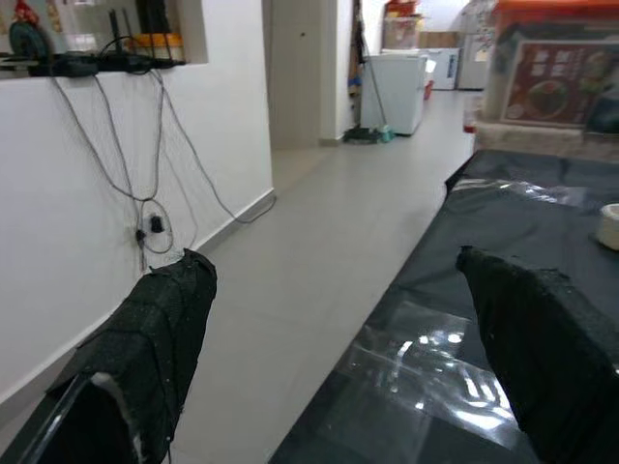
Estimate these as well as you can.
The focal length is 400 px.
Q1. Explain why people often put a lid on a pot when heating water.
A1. A lid traps heat and steam, so the water boils faster and uses less energy.

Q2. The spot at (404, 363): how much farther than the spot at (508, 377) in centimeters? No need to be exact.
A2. 19 centimetres

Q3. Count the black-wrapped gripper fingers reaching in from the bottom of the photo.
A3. Two fingers.

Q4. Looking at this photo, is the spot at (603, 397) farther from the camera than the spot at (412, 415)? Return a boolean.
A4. False

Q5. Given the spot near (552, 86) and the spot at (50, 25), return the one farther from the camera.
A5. The spot at (50, 25)

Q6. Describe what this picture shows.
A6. Two black-wrapped gripper fingers point into a white-walled room with a pale floor, cables hanging on the left, a black-covered surface with clear plastic on the right, and white appliances in the background.

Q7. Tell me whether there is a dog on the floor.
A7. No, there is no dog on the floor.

